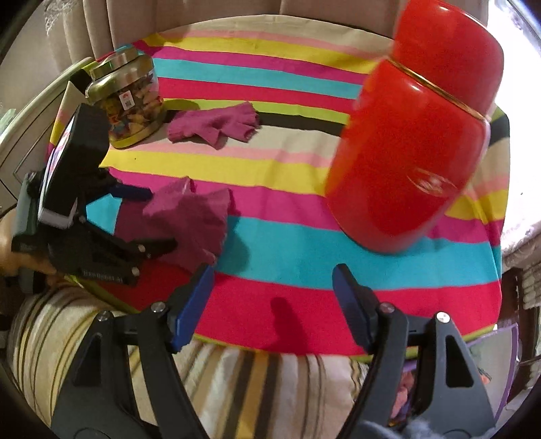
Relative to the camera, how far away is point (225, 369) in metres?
0.111

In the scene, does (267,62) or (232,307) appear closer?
(232,307)

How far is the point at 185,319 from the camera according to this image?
0.071 m

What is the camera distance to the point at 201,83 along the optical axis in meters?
0.397

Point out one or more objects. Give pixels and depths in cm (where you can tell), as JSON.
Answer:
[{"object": "glass jar", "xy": [128, 98]}, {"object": "striped cushion", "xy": [237, 388], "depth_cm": 9.7}, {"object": "large red canister", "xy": [416, 159], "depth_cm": 11.0}]

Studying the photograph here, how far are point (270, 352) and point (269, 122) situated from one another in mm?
318

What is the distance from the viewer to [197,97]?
0.379 metres

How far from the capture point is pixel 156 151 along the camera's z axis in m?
0.289

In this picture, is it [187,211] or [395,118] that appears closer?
[395,118]

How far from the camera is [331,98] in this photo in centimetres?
38.0

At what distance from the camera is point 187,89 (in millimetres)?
388

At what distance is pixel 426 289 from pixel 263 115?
0.354m

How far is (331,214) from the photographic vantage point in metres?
0.224

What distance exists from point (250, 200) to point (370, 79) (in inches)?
6.90

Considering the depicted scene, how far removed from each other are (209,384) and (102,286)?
17.7 centimetres

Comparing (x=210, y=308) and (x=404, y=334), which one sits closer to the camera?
(x=404, y=334)

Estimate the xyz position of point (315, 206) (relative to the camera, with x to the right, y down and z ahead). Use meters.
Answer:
(0.048, -0.006, 0.230)

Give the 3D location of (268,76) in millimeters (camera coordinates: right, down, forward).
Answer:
(-10, -311, 408)
